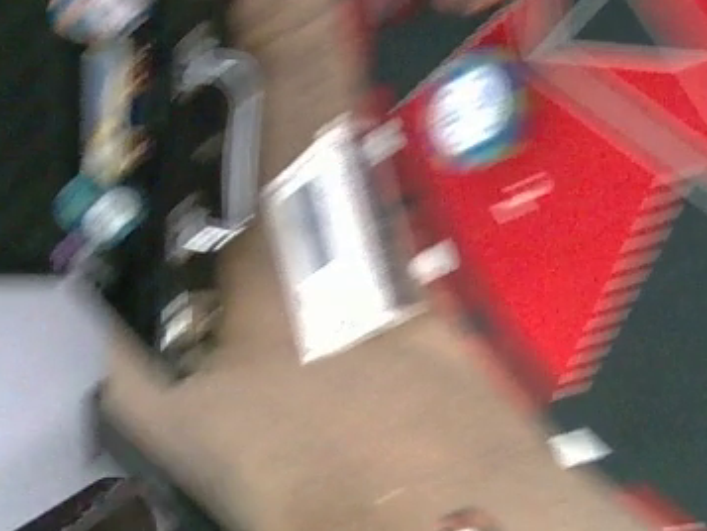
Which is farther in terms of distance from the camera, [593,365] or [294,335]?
[294,335]

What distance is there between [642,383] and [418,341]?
4.52 inches

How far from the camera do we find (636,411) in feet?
0.771

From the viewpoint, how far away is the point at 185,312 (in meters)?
0.481

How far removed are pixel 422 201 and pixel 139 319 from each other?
30.8cm

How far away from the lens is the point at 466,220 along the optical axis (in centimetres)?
29.3

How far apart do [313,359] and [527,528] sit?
6.08 inches

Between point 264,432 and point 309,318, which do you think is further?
point 264,432

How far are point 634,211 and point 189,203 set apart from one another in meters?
0.296

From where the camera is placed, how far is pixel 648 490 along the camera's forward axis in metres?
0.234

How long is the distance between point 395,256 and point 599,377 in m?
0.114

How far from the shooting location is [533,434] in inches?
10.91

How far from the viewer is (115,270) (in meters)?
0.583

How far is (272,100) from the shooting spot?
41.4 cm

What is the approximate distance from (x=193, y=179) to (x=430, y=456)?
0.224 meters

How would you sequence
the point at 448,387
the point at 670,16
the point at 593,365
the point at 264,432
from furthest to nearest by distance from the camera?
the point at 264,432, the point at 448,387, the point at 593,365, the point at 670,16

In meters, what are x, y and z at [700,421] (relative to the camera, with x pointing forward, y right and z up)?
(0.216, 0.101, -0.045)

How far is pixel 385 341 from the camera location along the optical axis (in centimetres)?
34.9

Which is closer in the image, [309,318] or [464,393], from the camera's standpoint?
[464,393]

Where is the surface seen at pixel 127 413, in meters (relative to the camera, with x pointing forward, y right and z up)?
(0.667, -0.185, -0.122)

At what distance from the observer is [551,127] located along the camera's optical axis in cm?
25.3

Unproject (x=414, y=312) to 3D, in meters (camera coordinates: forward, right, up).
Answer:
(0.328, 0.027, -0.020)

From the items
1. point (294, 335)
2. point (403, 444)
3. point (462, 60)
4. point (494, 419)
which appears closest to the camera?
point (462, 60)
